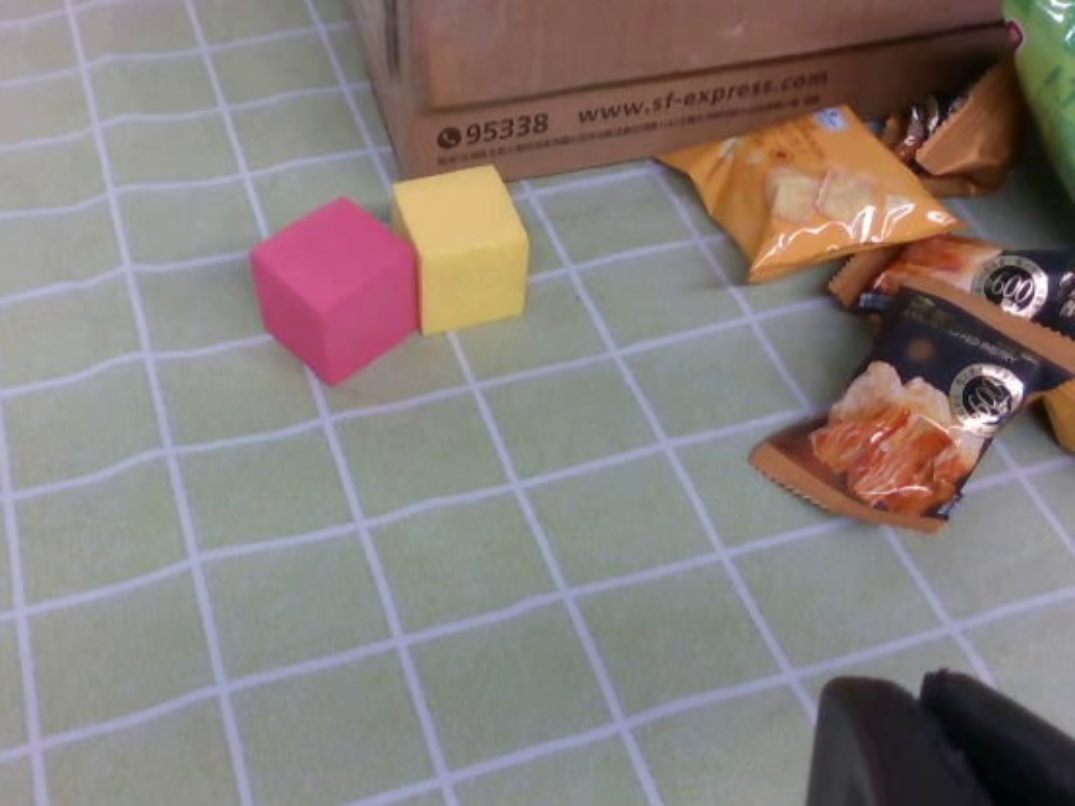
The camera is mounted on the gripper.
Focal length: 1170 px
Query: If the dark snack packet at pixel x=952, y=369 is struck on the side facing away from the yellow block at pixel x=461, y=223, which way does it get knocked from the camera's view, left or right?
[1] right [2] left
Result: 2
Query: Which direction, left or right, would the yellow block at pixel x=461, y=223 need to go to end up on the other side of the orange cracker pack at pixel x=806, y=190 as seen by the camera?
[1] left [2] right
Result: 2
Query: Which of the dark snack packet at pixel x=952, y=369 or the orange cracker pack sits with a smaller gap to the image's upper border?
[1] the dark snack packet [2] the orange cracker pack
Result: 2
